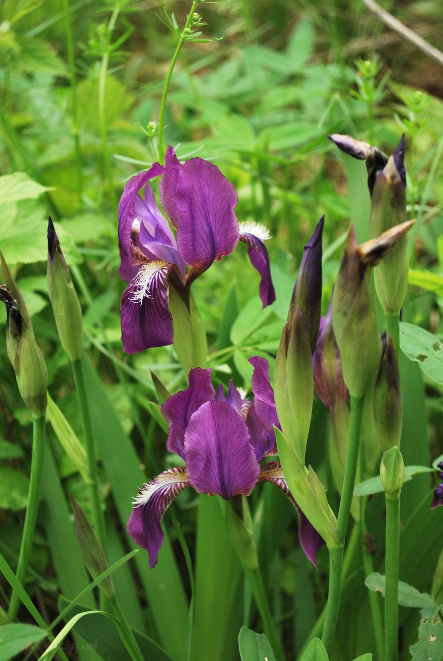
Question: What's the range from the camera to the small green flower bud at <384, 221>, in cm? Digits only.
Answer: 29.3

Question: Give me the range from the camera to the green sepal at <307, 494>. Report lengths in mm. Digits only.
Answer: 306

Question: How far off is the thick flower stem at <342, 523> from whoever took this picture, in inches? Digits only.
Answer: 12.0

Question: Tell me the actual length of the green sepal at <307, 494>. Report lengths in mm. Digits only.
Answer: 48

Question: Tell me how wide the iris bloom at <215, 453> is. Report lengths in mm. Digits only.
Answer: 78

